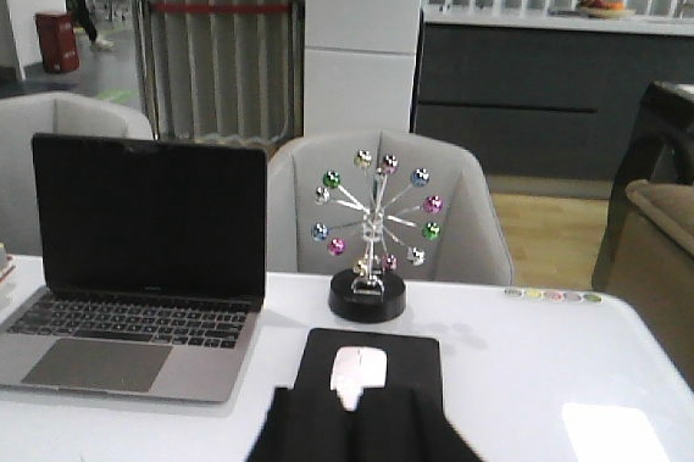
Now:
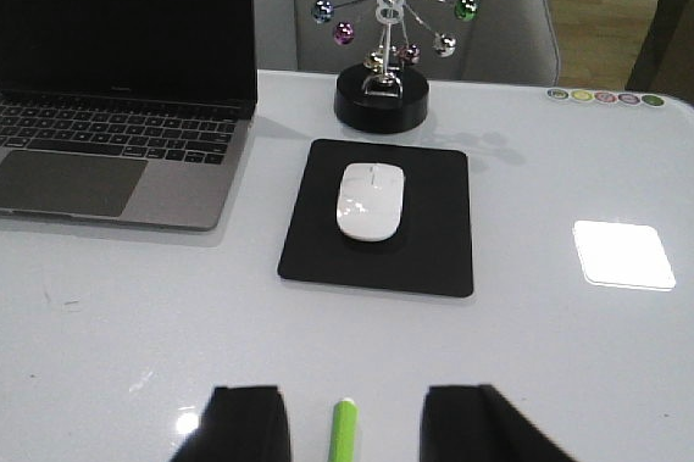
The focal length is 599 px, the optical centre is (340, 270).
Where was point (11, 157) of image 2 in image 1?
[58, 344]
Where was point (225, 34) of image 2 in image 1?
[241, 247]
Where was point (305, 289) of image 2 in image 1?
hidden
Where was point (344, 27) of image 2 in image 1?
[336, 242]
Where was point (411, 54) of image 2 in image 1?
[390, 262]
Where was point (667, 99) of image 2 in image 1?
[605, 297]
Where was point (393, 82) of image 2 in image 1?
[376, 283]
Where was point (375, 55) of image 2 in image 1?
[361, 263]
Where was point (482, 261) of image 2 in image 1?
hidden
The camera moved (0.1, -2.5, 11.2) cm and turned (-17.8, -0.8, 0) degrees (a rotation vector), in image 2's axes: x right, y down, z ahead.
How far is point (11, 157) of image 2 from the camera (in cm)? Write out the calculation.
Match in image 1: (58, 344)
Lens distortion: small
Corrected for the turn = (58, 344) rotated by (17.8, 0.8, 0) degrees = (65, 156)
Shift in x = 65 - 11 = 54 px
Pixels from centre = 65 - 340 = -275 px
Depth = (focal length × move right - pixels from centre × move ahead) / shift = (599 × 0.1 - (-275) × 11.2) / 54 = (59.9 - (-3080)) / 54 = 3139.9 / 54 = 58.1 cm
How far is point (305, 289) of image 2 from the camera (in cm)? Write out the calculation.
Match in image 1: hidden, so can't triangulate
Estimated depth ≈ 49.0 cm
